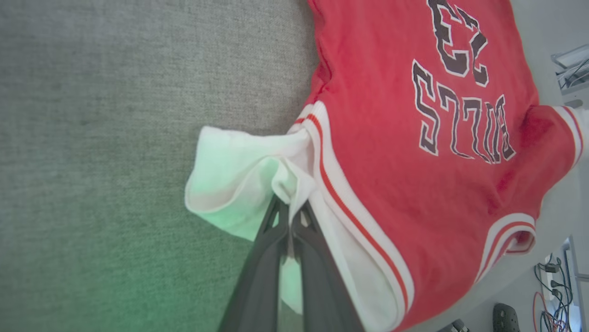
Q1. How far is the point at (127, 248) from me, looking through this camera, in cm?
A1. 9.5 cm.

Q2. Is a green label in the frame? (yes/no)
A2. No.

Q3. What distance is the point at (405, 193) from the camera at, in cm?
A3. 15.8 cm.

